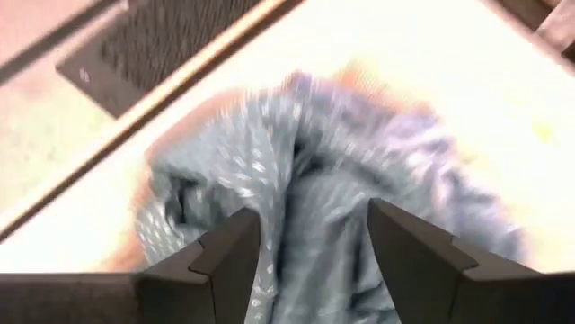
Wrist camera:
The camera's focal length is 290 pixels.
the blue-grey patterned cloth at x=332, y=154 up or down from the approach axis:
Down.
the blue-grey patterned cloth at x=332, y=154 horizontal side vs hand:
Right.
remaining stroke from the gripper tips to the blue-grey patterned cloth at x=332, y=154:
7.5 in.
